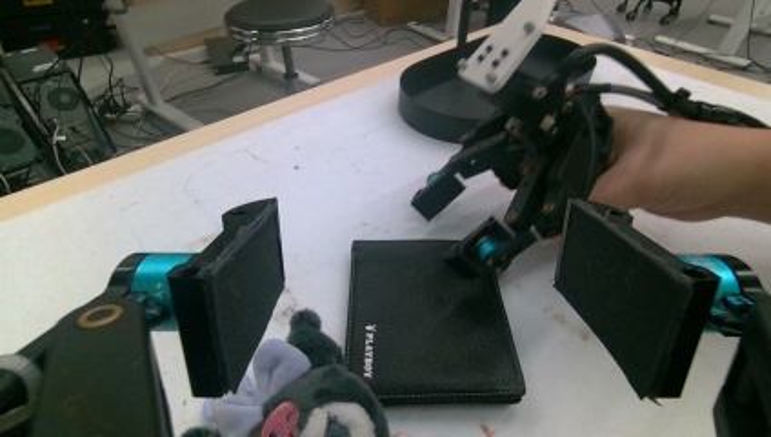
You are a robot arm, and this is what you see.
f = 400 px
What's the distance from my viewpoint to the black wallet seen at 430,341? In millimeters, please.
Roughly 224 millimeters.
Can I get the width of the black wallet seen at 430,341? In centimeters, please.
Roughly 9.4 centimeters.
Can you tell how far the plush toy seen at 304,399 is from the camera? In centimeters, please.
Roughly 15.9 centimeters.
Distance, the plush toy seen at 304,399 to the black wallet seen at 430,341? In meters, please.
Roughly 0.088 meters.
